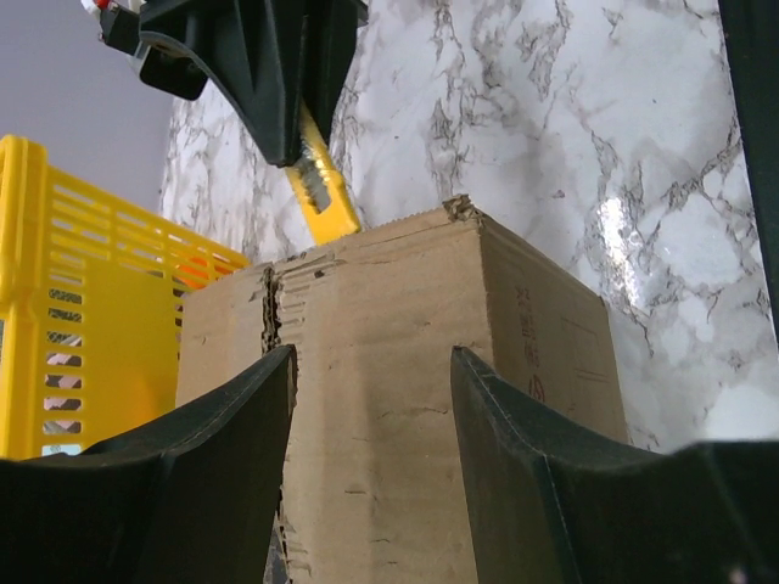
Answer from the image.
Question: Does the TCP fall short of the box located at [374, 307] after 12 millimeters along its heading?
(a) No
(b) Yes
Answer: b

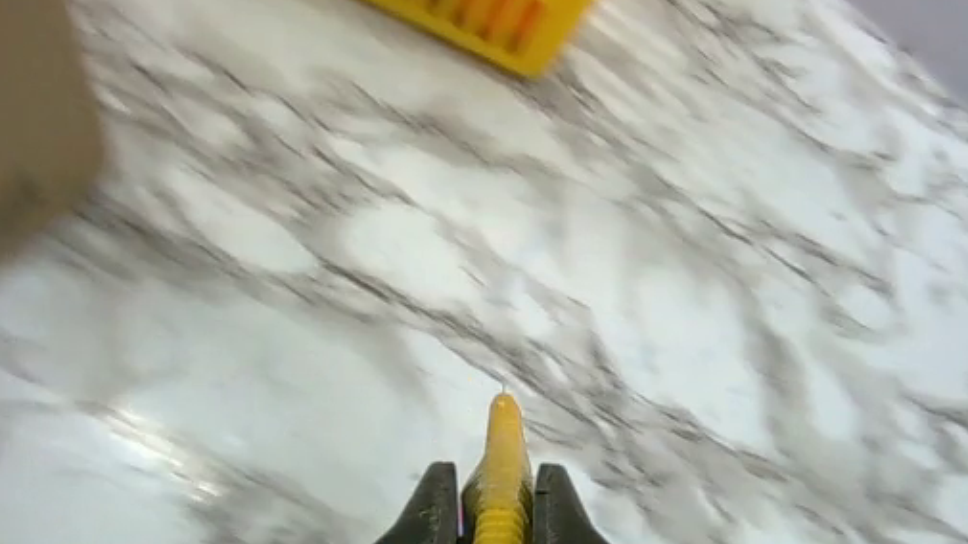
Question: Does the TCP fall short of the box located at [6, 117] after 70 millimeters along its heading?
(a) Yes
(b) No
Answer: a

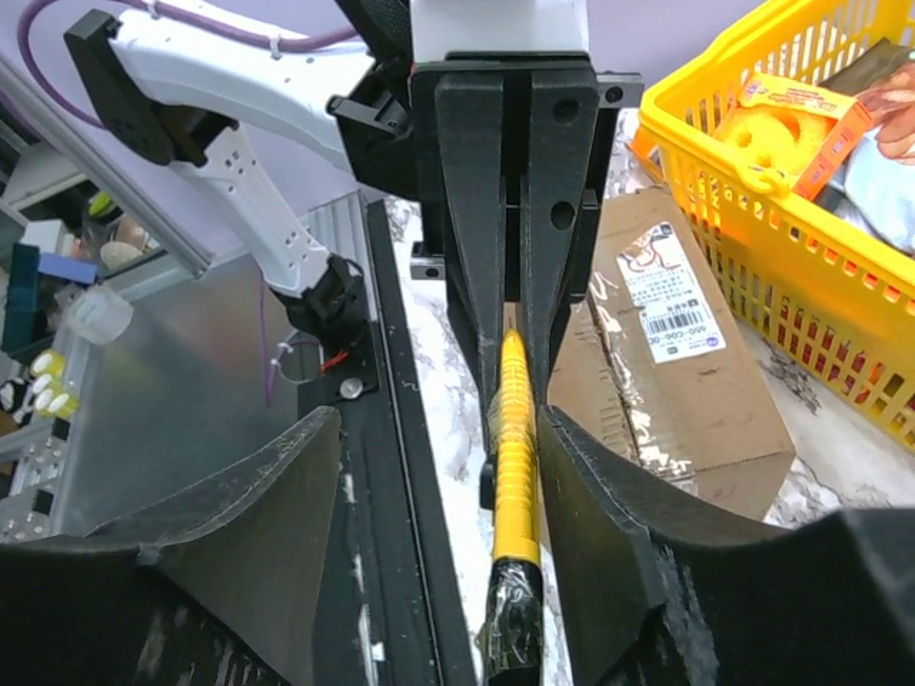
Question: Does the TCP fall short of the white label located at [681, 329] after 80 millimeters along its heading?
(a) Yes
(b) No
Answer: a

